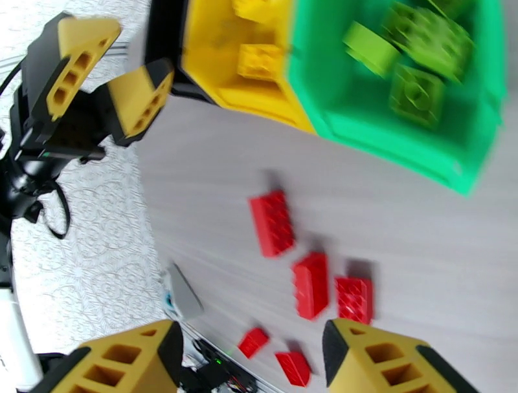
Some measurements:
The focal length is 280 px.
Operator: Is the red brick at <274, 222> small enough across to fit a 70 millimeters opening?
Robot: Yep.
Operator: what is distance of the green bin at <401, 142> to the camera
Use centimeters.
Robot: 14.1 centimeters.
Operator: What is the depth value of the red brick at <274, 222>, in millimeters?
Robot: 268 millimeters.
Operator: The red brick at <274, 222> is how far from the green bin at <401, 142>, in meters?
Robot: 0.155 meters.
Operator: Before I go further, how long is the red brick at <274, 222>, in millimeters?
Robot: 63 millimeters.
